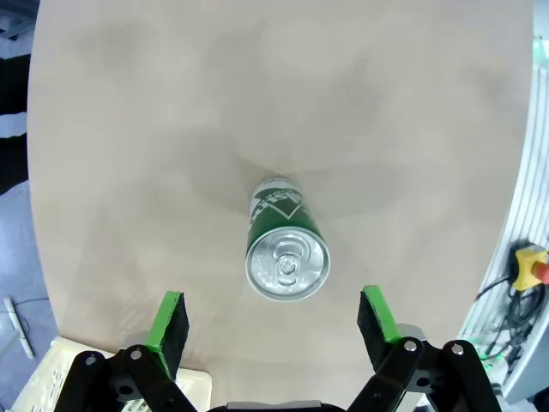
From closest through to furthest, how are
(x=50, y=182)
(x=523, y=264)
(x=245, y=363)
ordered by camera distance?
(x=50, y=182) < (x=245, y=363) < (x=523, y=264)

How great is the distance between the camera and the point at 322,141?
289 millimetres

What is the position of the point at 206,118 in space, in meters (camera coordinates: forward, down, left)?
(0.277, -0.087, 0.063)

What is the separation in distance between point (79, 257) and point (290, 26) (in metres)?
0.34

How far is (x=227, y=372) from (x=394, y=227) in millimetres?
287

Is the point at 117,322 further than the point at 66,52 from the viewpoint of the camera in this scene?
Yes

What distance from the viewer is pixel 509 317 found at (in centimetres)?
53.3

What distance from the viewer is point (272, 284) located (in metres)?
0.19

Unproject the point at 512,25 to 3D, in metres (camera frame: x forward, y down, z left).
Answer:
(0.242, -0.225, -0.288)

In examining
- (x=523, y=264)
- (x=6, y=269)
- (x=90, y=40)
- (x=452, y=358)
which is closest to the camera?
(x=452, y=358)

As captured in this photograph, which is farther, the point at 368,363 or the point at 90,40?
the point at 368,363

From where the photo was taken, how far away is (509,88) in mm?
271

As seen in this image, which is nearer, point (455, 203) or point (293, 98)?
point (293, 98)

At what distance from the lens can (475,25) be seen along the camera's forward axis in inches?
9.70

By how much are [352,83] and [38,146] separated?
1.122ft

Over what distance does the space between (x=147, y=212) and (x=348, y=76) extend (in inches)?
9.50

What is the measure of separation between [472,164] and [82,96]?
427 millimetres

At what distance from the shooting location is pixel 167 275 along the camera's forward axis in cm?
33.1

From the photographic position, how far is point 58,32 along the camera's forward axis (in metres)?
0.23

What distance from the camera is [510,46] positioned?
253 millimetres

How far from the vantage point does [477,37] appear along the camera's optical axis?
0.25m

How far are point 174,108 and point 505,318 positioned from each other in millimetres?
765

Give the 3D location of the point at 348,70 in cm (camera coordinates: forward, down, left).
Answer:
(26.6, -13.2, -7.0)
